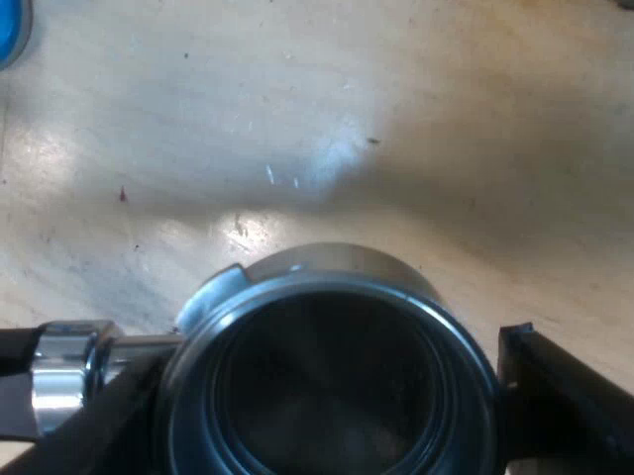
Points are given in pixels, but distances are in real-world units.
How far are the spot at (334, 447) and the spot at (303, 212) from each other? Close to 120 mm.
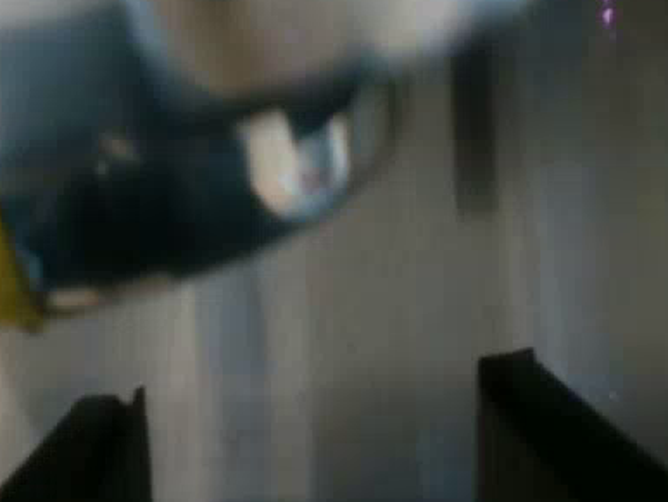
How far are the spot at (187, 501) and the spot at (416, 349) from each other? Close to 52 mm.
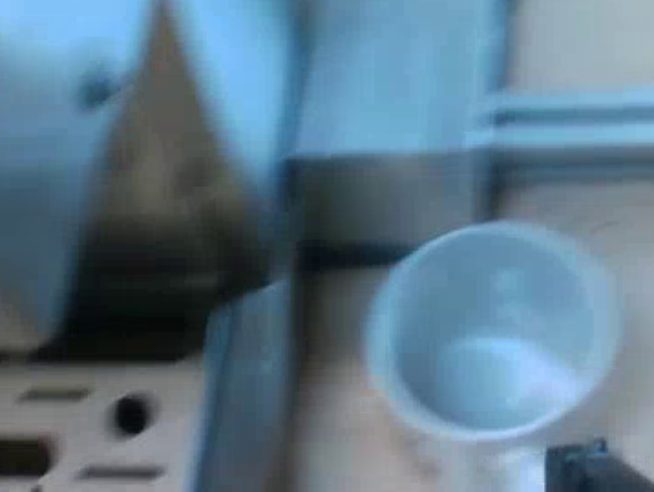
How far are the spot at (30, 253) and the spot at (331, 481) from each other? Close to 254 mm.
